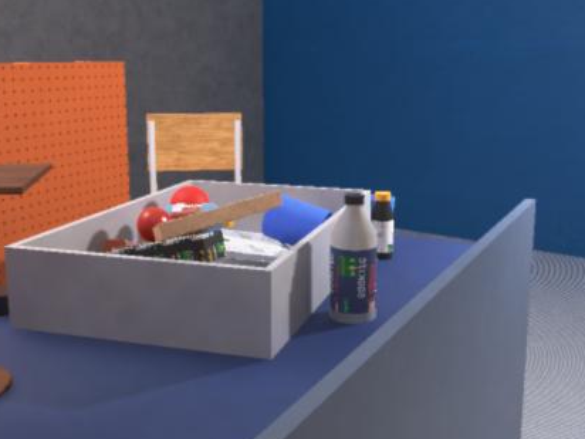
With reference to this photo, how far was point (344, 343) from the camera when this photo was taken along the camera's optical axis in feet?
3.429

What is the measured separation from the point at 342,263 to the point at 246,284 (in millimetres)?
182

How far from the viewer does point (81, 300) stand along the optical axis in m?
1.065

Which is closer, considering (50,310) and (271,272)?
(271,272)

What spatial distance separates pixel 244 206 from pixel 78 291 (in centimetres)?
28.7

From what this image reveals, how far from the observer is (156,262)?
1015 millimetres

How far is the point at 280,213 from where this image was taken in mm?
1385

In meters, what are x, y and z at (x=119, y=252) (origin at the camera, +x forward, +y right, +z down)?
(1.111, -0.251, 0.047)

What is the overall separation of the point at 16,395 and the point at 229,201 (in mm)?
780

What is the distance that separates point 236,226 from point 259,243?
26.7 centimetres

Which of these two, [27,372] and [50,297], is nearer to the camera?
[27,372]

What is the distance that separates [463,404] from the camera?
1.110 metres

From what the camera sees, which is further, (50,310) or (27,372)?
(50,310)

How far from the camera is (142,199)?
1429 mm

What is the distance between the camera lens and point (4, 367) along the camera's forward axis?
975mm

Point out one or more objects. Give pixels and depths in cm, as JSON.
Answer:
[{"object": "box", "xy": [217, 216], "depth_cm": 118.9}, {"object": "bottle", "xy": [352, 264], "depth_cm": 109.9}, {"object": "mug", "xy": [293, 220], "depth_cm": 137.7}]

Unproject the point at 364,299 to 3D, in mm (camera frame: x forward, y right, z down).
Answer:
(1114, 106, 117)

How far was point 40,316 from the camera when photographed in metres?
1.092
